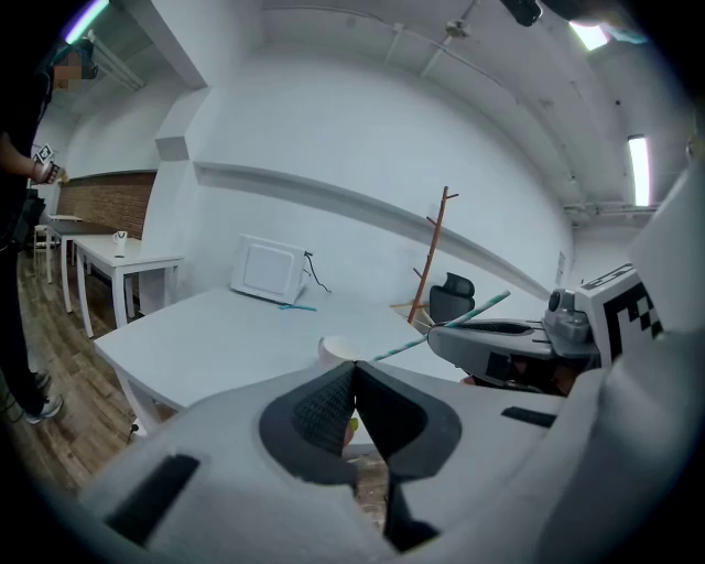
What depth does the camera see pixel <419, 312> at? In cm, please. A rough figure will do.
Around 129 centimetres.
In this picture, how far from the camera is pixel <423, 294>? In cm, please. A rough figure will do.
Around 139 centimetres.
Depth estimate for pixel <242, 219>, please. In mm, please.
Around 1105 millimetres.
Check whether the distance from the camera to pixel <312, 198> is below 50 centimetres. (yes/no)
No.
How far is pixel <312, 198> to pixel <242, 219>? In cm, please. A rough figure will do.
Around 57 centimetres.
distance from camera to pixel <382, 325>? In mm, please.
Around 787 millimetres.
